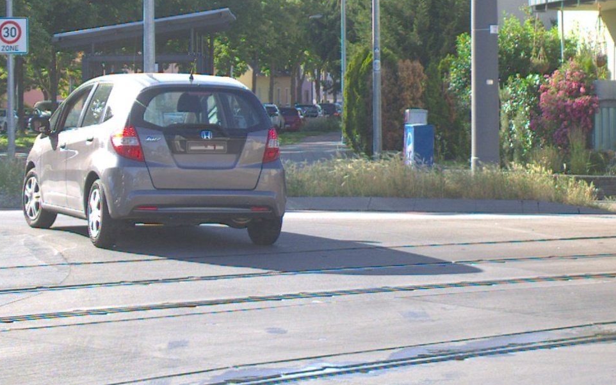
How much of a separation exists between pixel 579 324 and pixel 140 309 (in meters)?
2.91

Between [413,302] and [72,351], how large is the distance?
3491mm

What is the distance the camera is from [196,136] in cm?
1850

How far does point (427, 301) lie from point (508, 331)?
5.57 feet

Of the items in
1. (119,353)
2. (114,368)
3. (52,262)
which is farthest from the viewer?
(52,262)

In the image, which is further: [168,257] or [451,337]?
[168,257]

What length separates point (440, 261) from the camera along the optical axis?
1840 centimetres

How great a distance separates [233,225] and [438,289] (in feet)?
11.1

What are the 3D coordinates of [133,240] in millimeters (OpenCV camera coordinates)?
(-1486, 407, 18644)

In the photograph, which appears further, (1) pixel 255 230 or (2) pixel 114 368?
(1) pixel 255 230

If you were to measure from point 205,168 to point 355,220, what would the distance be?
497 cm

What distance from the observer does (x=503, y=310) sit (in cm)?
1463

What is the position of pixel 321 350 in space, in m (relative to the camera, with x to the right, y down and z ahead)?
(0.07, 0.89, 12.48)

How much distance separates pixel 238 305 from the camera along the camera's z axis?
14.9 m

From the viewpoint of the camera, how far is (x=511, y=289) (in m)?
16.2

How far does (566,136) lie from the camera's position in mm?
40375

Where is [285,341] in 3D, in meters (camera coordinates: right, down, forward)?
(-0.13, 0.87, 12.84)

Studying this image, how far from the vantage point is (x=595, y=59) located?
1753 inches

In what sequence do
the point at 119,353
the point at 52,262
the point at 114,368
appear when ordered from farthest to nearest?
the point at 52,262
the point at 119,353
the point at 114,368

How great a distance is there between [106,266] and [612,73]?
28.0 m

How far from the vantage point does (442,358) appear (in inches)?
483

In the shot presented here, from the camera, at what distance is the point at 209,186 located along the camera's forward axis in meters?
18.5

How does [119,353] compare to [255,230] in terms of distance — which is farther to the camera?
[255,230]
